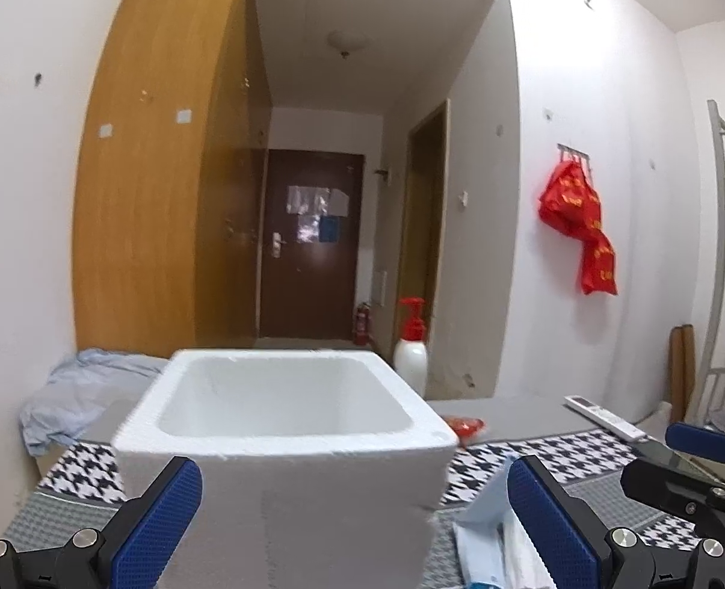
is the point at <613, 416> behind the point at <420, 76> depth-wise
No.

Estimate the true distance between the point at <567, 550> and the point at <420, 76>.
Around 10.7 feet.

Checking: how far is the point at <270, 339> from my camera right now?
Around 12.7 feet.

Of the point at <301, 174> and the point at <395, 321>, which one is farther from the camera?
The point at <301, 174>.

Taking the point at <567, 550> as the reference, how far behind it is the point at <207, 251> in depth?
Around 4.9 feet.

How long would a straight line from the point at <270, 339> to the point at <301, 174> be?
Around 5.9 feet.

